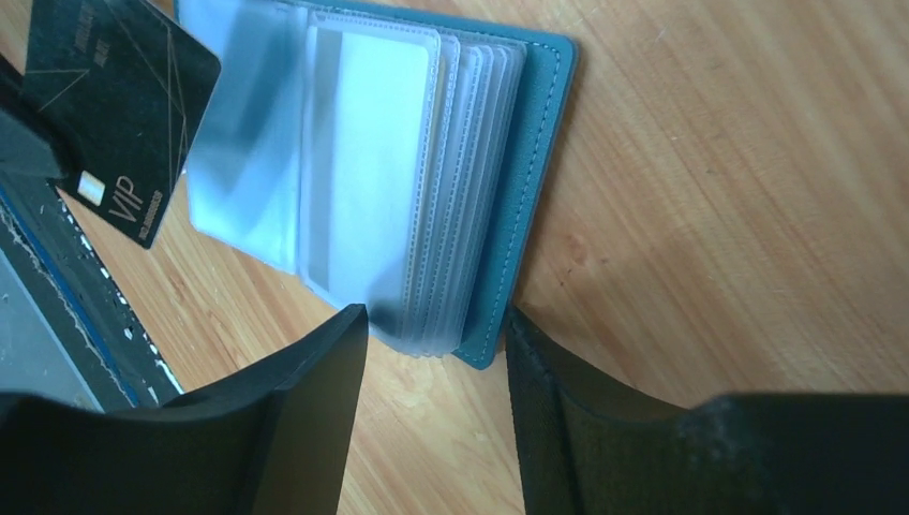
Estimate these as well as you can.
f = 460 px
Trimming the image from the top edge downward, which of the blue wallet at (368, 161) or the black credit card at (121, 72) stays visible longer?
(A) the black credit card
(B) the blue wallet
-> (B) the blue wallet
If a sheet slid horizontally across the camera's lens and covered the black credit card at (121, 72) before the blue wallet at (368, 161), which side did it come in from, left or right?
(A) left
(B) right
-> (A) left
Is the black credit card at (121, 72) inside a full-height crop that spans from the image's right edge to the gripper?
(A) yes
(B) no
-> (B) no
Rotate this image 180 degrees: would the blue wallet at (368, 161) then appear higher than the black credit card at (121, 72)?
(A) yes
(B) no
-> (A) yes
